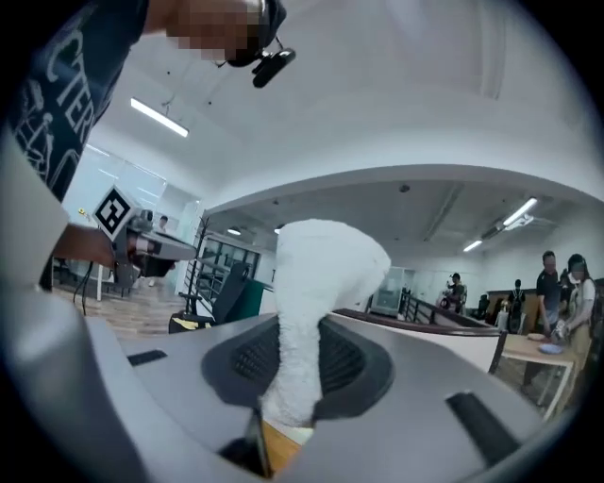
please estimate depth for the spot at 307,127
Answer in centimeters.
Roughly 173.1 centimeters from the viewpoint.
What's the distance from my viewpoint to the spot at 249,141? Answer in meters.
2.404 meters or so.
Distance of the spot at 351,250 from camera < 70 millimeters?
no
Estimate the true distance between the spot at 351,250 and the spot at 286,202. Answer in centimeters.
I'd say 364.8 centimeters.
